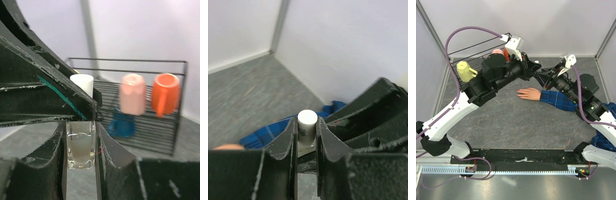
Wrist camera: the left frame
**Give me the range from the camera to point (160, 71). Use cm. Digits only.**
71.9

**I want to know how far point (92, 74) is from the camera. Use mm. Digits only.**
1038

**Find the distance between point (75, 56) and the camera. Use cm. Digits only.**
91.3

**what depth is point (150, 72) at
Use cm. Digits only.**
74.2

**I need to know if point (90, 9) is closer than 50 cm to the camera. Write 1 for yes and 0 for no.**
0

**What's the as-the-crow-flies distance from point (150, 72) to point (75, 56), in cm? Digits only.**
39.7

